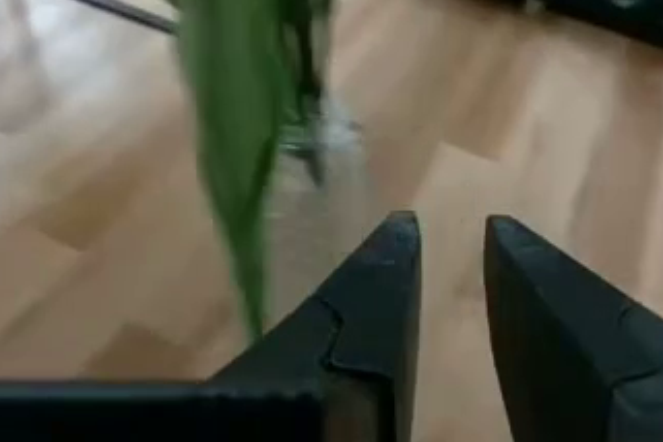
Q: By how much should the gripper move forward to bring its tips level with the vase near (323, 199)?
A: 126 mm
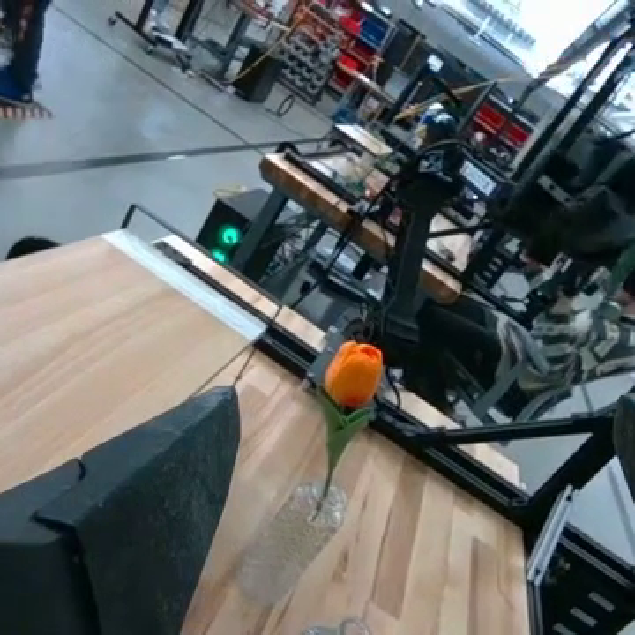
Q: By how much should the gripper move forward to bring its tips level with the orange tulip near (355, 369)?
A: 241 mm
